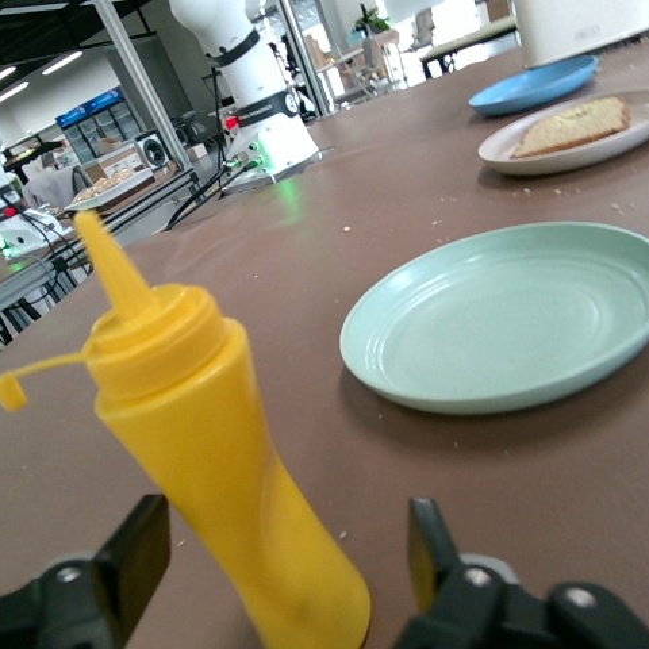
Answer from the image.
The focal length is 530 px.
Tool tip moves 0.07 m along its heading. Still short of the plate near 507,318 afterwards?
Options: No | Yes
Yes
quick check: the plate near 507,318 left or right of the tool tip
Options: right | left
right
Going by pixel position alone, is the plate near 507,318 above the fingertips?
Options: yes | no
yes
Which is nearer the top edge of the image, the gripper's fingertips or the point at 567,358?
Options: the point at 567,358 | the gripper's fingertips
the point at 567,358
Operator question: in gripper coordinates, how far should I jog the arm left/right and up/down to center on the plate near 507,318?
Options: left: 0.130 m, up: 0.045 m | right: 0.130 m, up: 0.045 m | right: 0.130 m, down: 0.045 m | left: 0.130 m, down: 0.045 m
right: 0.130 m, up: 0.045 m
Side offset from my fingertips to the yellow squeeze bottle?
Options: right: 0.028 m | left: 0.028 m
left: 0.028 m
